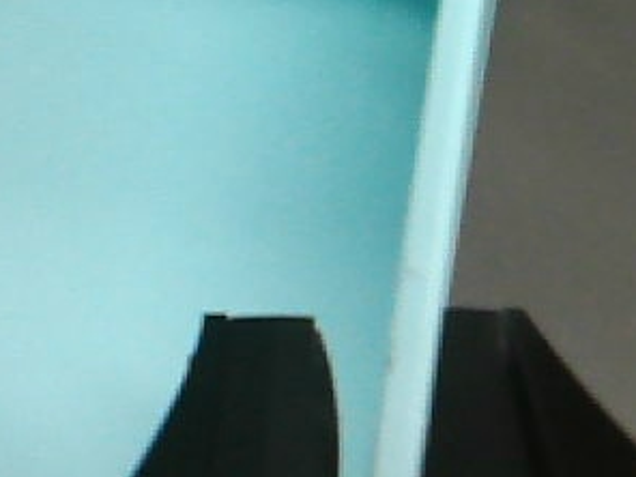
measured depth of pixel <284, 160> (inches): 8
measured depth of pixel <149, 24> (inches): 8
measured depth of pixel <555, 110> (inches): 56
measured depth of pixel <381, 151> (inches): 8
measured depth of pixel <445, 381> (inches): 4
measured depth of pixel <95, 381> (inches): 8
